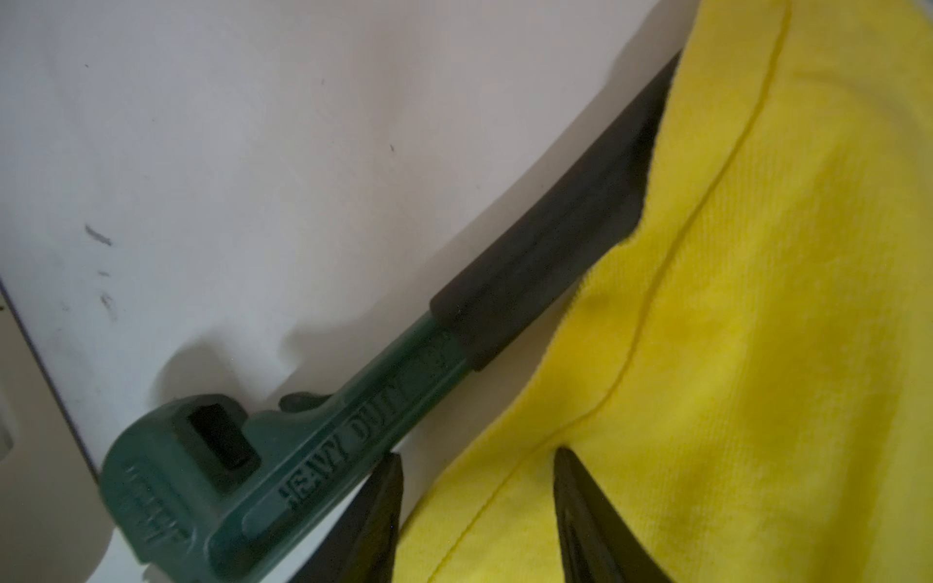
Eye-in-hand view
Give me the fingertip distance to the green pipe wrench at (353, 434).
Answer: roughly 3.6 centimeters
